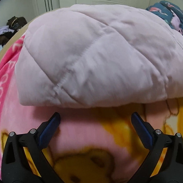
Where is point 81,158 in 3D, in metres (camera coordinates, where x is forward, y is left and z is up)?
(0.087, 0.014, -0.088)

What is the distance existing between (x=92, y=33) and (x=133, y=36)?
3.8 centimetres

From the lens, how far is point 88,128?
0.106 meters

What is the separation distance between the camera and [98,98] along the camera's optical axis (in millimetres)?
80

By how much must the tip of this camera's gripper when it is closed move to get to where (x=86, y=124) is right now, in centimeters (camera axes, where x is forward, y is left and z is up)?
(-2.3, 1.3, -1.2)

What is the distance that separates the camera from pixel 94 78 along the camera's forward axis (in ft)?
0.232

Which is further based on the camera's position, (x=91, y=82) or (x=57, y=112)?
(x=57, y=112)

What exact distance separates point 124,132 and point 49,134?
0.094m

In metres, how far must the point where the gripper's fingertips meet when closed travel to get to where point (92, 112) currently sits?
0.016

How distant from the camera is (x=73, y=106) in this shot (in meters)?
0.087

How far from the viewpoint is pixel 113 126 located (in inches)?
4.21

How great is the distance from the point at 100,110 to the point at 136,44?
93 mm

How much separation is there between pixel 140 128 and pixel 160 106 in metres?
0.076

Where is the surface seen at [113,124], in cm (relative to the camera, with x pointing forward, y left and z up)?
(10.8, -2.9, -4.5)

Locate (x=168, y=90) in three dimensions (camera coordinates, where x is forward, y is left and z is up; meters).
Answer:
(0.076, -0.096, 0.001)

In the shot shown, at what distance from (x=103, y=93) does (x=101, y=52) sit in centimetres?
3.6

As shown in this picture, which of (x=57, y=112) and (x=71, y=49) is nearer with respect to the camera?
(x=71, y=49)

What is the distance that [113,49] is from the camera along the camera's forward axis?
0.216ft

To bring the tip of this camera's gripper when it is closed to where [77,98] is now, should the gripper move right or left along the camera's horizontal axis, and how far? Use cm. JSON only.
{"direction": "left", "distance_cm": 1.8}

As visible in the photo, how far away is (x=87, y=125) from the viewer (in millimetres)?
108

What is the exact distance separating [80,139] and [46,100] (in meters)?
0.064

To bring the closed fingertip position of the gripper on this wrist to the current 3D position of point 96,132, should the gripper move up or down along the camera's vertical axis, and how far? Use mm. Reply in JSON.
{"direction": "down", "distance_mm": 21}

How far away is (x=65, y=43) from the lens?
6.5 centimetres

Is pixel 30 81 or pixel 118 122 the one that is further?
pixel 118 122

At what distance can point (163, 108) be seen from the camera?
0.113 metres
